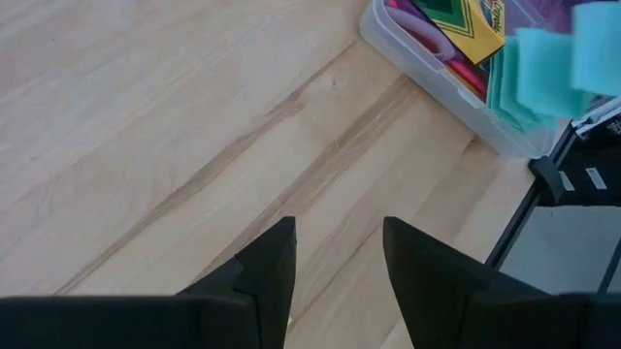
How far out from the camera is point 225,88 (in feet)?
0.683

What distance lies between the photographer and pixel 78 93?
174mm

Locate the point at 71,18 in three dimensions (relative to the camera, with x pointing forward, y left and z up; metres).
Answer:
(0.176, 0.137, 0.090)

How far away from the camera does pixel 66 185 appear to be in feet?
0.551

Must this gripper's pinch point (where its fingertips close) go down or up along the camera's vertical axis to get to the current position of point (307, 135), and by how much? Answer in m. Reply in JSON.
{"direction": "up", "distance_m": 0.050}

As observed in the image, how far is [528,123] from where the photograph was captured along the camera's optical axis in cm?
26.2

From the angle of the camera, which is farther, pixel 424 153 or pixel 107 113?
pixel 424 153

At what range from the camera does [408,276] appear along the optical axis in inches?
3.33

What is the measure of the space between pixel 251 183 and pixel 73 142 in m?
0.102

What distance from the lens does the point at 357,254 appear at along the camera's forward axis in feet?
0.780

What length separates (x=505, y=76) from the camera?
0.255m

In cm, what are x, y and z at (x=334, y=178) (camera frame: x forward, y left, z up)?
(23.5, -1.6, -0.1)

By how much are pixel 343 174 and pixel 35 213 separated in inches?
7.30

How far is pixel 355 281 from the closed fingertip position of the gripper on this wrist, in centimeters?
14.0

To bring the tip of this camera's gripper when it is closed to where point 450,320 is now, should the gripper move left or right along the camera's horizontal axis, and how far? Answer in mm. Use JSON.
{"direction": "right", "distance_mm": 18}

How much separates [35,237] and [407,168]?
0.249 metres

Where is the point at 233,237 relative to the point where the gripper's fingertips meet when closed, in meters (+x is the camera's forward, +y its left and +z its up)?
(0.092, 0.061, -0.020)

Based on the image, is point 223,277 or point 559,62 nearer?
point 223,277

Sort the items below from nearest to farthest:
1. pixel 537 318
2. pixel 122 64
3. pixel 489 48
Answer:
pixel 537 318
pixel 122 64
pixel 489 48

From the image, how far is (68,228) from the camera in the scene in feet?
0.547

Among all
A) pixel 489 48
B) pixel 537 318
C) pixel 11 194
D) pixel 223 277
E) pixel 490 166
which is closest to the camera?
pixel 537 318

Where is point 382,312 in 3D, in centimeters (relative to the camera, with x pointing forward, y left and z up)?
(24.3, -5.4, -10.5)

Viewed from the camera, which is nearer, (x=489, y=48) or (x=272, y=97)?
(x=272, y=97)

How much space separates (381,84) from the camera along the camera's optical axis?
0.262 m

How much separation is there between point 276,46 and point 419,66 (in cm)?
11.4

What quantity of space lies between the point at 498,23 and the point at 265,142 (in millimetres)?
221

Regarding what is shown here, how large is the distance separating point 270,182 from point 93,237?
0.346 feet
